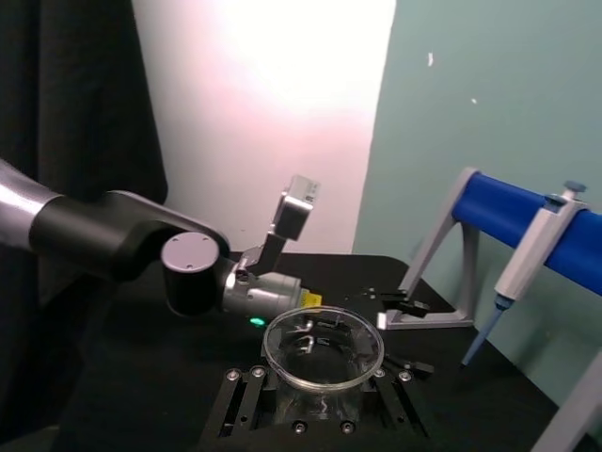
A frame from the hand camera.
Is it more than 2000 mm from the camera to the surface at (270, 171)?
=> No.
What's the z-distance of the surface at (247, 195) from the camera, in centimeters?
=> I'd estimate 106.1 cm.
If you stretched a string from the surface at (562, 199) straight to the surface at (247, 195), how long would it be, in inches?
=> I get 31.7 in.
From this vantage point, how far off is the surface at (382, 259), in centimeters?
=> I'd say 87.0 cm.
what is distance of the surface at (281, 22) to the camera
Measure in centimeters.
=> The camera is 91.0 cm from the surface at (281, 22).
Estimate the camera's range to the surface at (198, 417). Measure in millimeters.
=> The camera is 399 mm from the surface at (198, 417).
